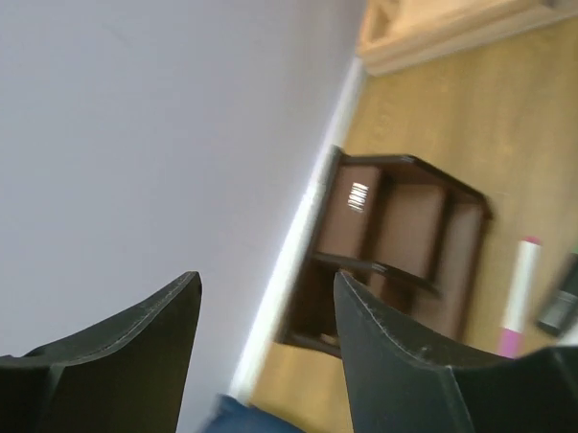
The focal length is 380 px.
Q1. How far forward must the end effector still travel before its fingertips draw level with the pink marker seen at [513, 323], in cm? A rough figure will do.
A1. 8 cm

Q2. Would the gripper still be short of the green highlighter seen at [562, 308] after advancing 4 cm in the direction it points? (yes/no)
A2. Yes

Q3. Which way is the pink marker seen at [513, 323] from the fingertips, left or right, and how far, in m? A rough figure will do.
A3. 0.22 m right

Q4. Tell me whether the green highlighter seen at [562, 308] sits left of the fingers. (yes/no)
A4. No

